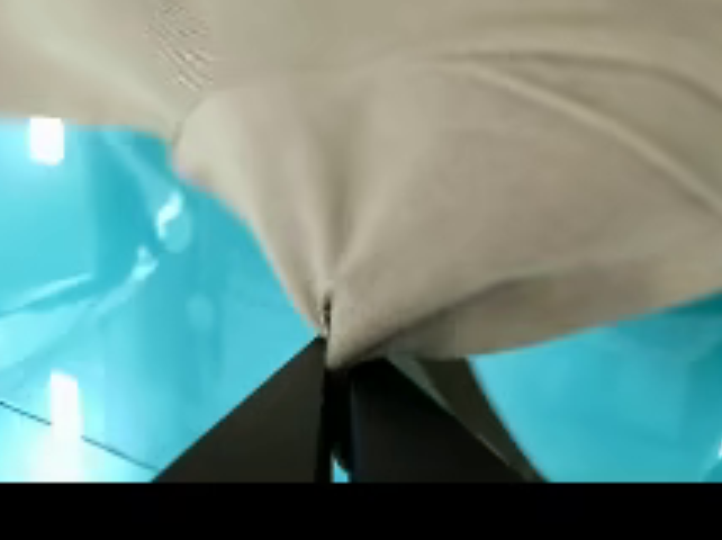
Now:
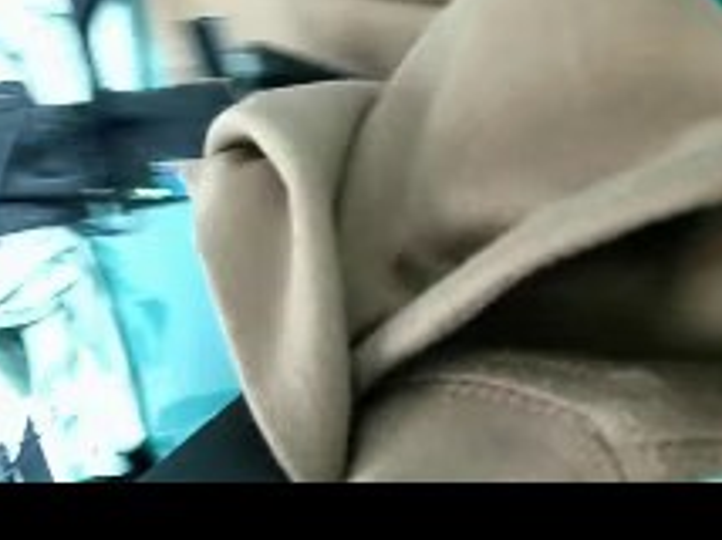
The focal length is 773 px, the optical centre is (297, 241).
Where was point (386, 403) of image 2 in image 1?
on the gripper
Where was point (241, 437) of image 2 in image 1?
on the gripper
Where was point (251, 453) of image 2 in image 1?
on the gripper
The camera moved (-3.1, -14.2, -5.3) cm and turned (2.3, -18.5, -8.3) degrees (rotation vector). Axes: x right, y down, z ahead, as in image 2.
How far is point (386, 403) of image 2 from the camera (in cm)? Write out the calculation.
In image 1: it moves with the camera, so can't triangulate
Depth by eye ≈ 11.7 cm
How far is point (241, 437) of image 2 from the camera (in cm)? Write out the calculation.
In image 1: it moves with the camera, so can't triangulate
Depth by eye ≈ 11.5 cm
